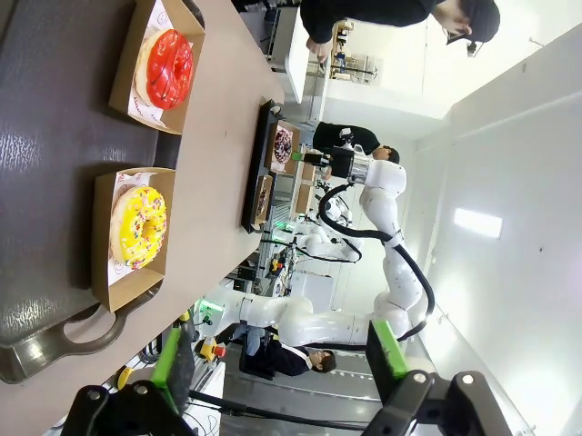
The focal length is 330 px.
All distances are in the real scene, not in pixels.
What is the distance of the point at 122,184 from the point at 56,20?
18.3 cm

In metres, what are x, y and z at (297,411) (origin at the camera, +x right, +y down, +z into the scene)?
(0.086, 2.310, 3.575)

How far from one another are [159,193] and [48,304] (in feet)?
0.640

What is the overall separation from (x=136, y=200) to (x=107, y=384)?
460 mm

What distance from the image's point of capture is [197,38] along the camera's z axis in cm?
37.1

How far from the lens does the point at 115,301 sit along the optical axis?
0.312 m

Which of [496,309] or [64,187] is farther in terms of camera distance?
[496,309]

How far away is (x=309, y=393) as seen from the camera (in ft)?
12.578

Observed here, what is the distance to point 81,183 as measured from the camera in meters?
0.264

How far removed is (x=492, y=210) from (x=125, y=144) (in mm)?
2483

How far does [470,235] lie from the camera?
2.435 m

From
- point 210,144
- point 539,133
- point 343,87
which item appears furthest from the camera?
point 343,87

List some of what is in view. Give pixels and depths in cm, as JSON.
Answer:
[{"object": "yellow donut", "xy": [137, 228], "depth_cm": 32.8}]

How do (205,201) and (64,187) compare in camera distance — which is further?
(205,201)

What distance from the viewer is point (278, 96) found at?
3.441ft

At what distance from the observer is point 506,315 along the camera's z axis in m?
1.722

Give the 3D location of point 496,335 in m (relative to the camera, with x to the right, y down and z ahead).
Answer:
(1.352, 0.748, 1.786)

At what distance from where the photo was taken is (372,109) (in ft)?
11.784
